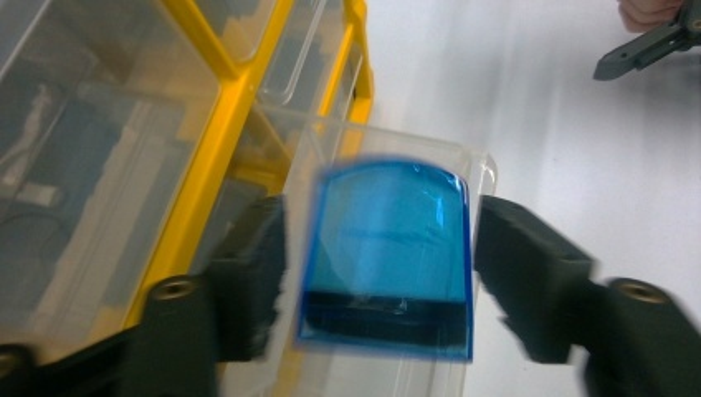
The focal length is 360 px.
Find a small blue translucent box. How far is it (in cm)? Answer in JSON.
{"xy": [381, 306], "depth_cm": 8.1}
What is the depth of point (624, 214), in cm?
31.1
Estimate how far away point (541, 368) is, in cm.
28.4
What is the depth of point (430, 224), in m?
0.092
